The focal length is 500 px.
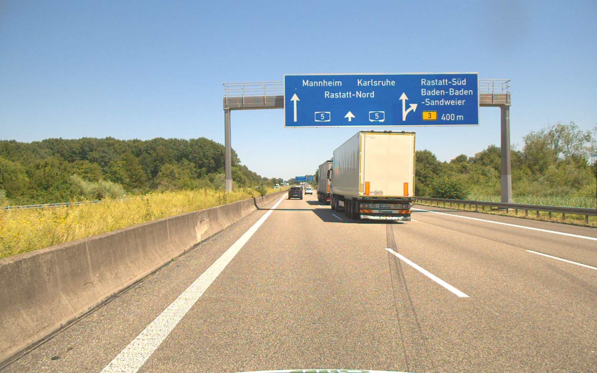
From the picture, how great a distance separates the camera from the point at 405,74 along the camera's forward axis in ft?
114

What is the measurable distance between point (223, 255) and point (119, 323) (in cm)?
573

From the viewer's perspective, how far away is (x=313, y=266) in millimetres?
9916

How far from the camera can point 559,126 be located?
7085 centimetres

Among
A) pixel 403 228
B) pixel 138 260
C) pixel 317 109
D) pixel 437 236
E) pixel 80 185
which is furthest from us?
pixel 80 185

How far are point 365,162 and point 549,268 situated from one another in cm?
1198

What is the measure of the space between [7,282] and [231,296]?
305cm

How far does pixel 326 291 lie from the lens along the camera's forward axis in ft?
24.6

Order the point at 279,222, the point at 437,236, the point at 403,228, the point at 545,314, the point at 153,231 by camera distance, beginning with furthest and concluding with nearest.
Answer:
the point at 279,222, the point at 403,228, the point at 437,236, the point at 153,231, the point at 545,314

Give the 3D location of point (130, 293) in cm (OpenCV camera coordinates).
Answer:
(-247, 151, 720)

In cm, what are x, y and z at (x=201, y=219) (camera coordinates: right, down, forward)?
(-297, 101, 1457)

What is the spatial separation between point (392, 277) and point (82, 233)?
5009mm

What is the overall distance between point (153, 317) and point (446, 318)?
348cm

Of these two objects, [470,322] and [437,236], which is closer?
[470,322]

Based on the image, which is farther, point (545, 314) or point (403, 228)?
point (403, 228)

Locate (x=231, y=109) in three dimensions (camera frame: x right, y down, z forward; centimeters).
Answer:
(-511, -497, 3558)

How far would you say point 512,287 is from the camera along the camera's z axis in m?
8.04

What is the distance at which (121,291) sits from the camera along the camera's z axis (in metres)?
7.08

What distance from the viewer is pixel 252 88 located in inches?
1378

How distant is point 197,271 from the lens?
30.0ft

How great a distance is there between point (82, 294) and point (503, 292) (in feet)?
19.5

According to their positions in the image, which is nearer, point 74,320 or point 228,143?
point 74,320

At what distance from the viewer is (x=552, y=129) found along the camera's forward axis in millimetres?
72619
